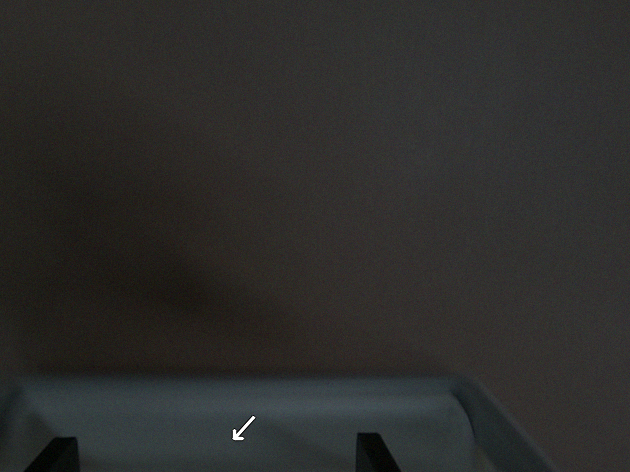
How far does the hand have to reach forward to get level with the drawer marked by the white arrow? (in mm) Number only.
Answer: 102
